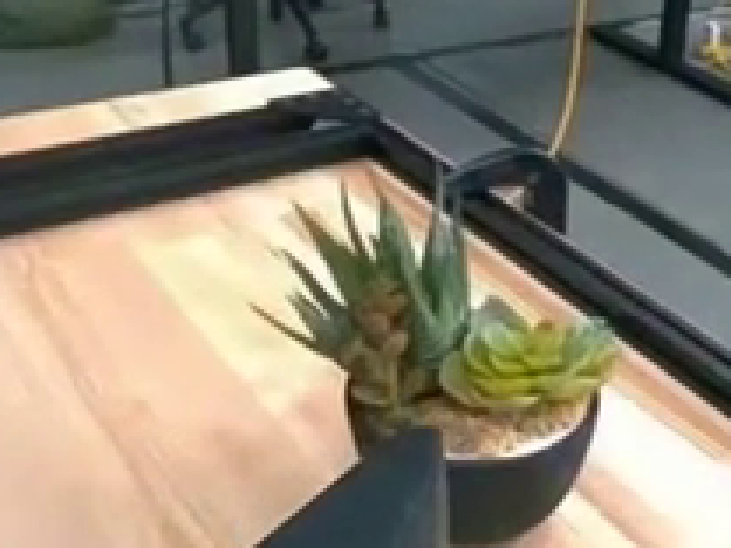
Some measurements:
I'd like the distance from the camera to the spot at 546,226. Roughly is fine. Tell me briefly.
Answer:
676 mm from the camera.
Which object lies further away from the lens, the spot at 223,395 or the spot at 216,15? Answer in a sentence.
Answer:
The spot at 216,15 is farther.
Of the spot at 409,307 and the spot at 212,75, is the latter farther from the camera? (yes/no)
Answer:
Yes
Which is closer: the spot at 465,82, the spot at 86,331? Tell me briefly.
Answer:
the spot at 86,331
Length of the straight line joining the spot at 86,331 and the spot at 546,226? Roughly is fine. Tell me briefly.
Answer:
Around 266 mm.
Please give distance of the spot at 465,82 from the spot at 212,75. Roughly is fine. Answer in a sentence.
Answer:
That's roughly 714 mm.
